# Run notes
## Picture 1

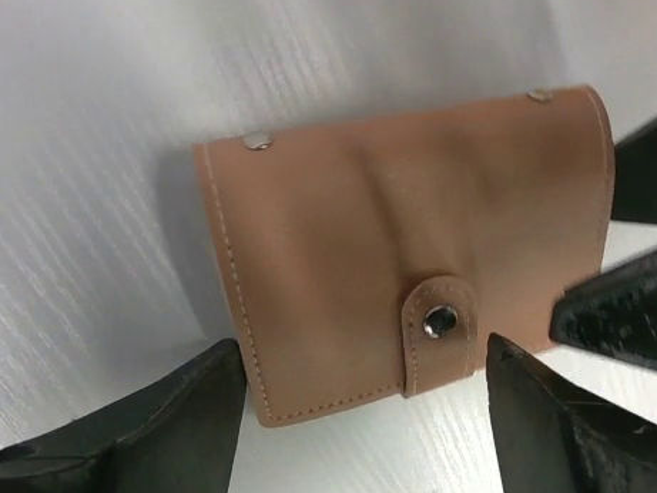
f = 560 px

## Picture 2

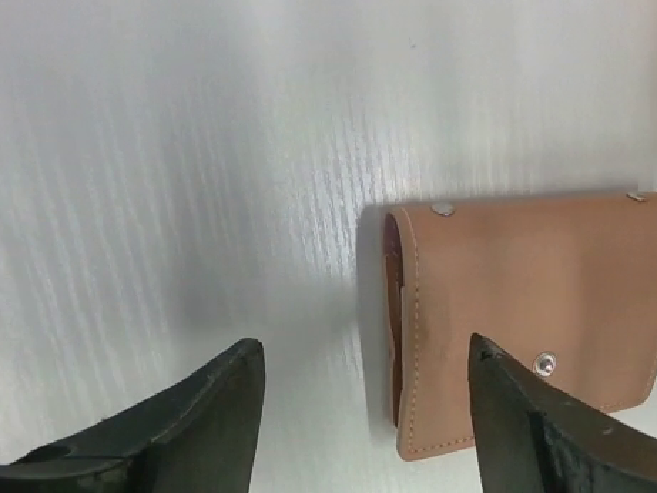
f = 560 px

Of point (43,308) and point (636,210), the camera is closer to point (43,308).
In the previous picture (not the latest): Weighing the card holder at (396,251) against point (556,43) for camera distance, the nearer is the card holder at (396,251).
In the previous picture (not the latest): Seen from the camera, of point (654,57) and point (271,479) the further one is point (654,57).
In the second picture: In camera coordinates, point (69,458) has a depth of 71 mm.
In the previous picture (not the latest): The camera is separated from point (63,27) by 129 mm.
